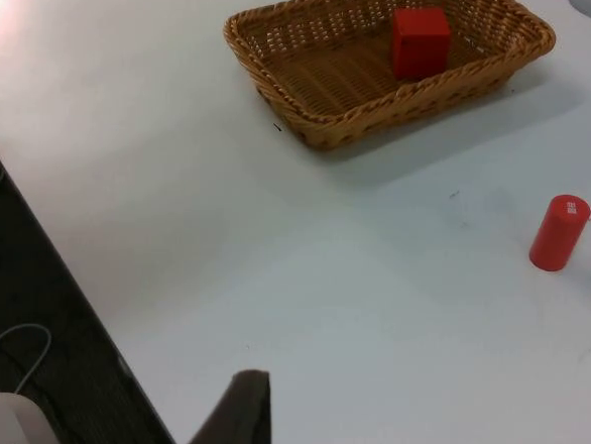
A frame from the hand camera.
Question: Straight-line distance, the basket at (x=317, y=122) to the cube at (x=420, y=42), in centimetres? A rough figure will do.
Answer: 15 centimetres

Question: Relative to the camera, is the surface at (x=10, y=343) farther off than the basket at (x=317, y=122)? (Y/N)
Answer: Y

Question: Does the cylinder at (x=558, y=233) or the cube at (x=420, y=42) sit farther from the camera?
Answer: The cube

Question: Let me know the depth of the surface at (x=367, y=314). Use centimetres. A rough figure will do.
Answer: 46 centimetres

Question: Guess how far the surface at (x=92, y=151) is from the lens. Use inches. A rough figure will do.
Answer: 23 inches

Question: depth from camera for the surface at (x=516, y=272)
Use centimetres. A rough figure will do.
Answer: 49 centimetres

